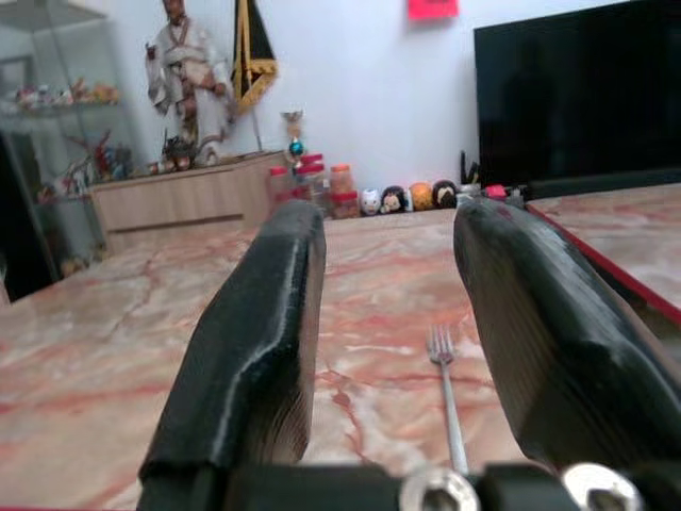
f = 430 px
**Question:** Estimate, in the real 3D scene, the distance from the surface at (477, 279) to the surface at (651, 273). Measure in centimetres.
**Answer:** 55.7 cm.

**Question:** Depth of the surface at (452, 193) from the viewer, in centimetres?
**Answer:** 176.9 cm.

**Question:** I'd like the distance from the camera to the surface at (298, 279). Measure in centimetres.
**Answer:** 6.7 cm.

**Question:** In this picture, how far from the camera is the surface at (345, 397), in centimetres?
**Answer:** 37.0 cm.

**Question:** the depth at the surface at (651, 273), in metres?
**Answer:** 0.521 m.

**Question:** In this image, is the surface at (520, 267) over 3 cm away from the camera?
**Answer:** Yes.

